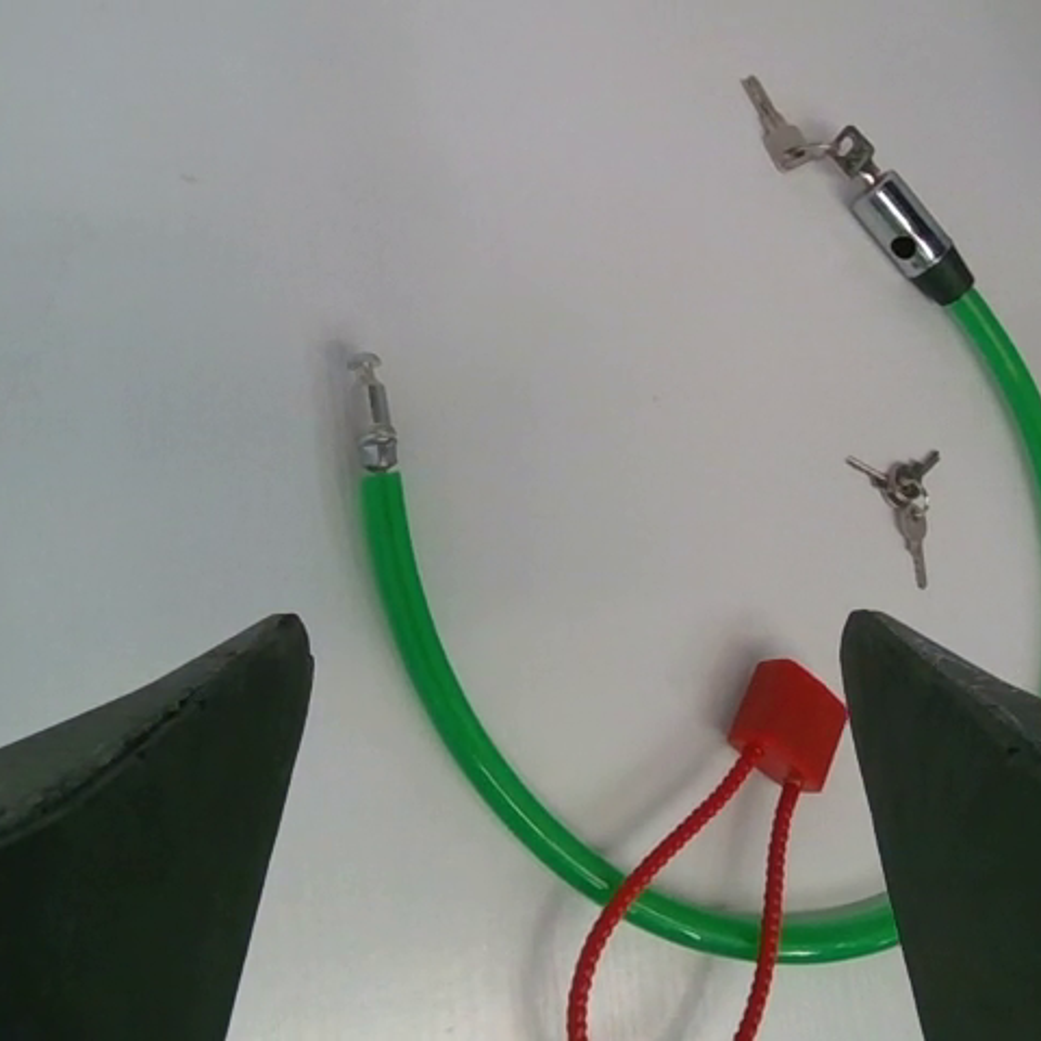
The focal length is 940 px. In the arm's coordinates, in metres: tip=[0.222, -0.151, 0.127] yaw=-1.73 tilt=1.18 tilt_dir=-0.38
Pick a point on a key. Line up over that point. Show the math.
Key: pixel (790, 150)
Spot straight below the gripper: (375, 683)
Gap right in the picture ≈ 0.153 m
Gap up in the picture ≈ 0.211 m
Picture right, in the arm's axes = (cos(yaw), sin(yaw)) = (cos(-1.73), sin(-1.73)) = (-0.159, -0.987)
Picture up, in the arm's axes = (-sin(yaw), cos(yaw)) = (0.987, -0.159)
Move = gap right · picture right + gap up · picture up = 0.153 · (-0.159, -0.987) + 0.211 · (0.987, -0.159) = (0.184, -0.185) m
Target = tip + move = (0.222, -0.151) + (0.184, -0.185) = (0.406, -0.336) m
Length of the move = √(0.184² + (-0.185)²) = 0.261 m
Lined up before moving (within 0.02 m)? 0.261 ≥ 0.02, so no
